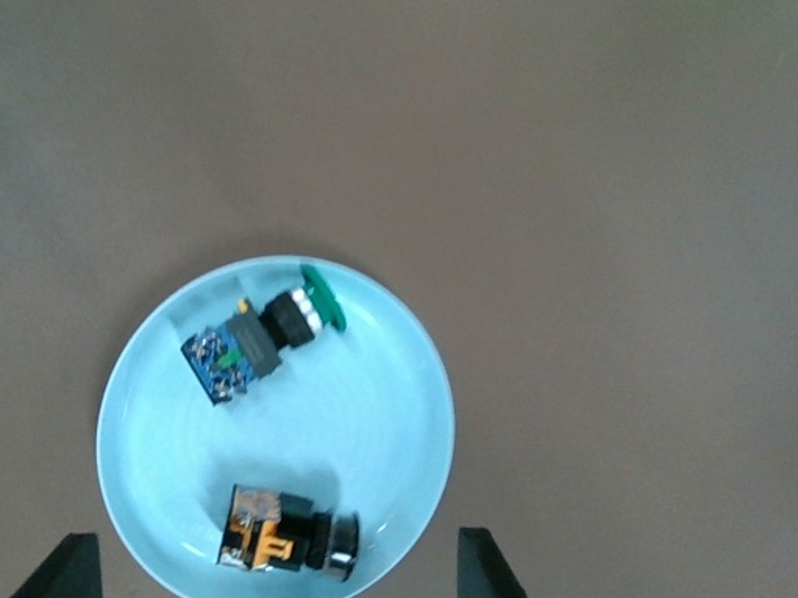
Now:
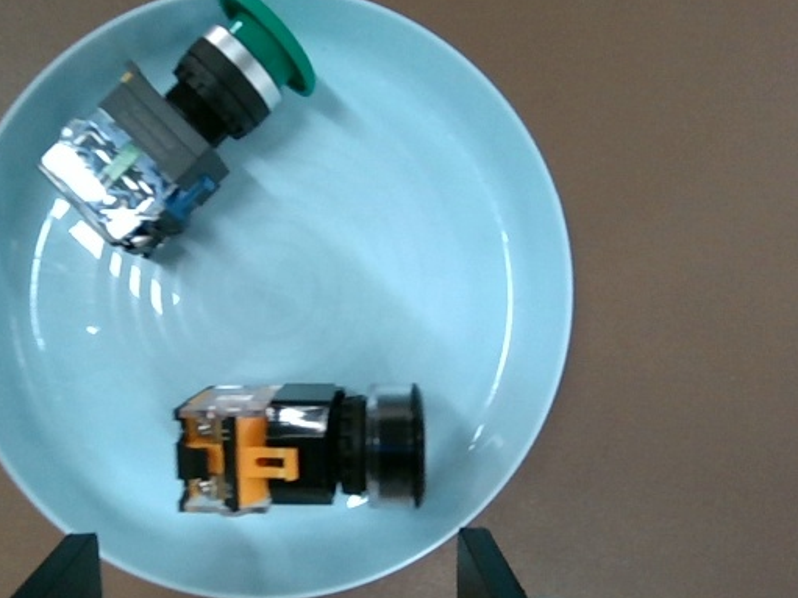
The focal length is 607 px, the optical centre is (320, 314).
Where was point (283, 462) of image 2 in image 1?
[283, 548]
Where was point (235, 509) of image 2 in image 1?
[249, 568]
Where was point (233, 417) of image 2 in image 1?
[263, 521]
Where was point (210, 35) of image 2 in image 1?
[293, 293]
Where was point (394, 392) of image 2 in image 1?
[345, 515]
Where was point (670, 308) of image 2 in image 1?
[493, 484]
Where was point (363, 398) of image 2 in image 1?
[329, 516]
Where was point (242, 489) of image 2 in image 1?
[256, 558]
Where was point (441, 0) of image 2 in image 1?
[418, 281]
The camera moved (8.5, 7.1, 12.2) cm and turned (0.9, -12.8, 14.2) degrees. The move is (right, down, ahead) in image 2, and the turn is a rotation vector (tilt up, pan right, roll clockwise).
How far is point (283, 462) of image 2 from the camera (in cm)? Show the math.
In image 1: (283, 548)
Lens distortion: small
Corrected for the turn = (283, 548) rotated by (-0.9, 12.8, -14.2) degrees = (480, 549)
Shift in x = 480 - 283 = 197 px
Pixels from centre = 480 - 320 = 160 px
Depth = (focal length × move right - pixels from centre × move ahead) / shift = (607 × 8.5 - 160 × 12.2) / 197 = (5159.5 - 1952) / 197 = 3207.5 / 197 = 16.3 cm
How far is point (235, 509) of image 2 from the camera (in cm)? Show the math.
In image 1: (249, 568)
Lens distortion: small
Corrected for the turn = (249, 568) rotated by (-0.9, 12.8, -14.2) degrees = (451, 575)
Shift in x = 451 - 235 = 216 px
Pixels from centre = 451 - 320 = 131 px
Depth = (focal length × move right - pixels from centre × move ahead) / shift = (607 × 8.5 - 131 × 12.2) / 216 = (5159.5 - 1598.2) / 216 = 3561.3 / 216 = 16.5 cm
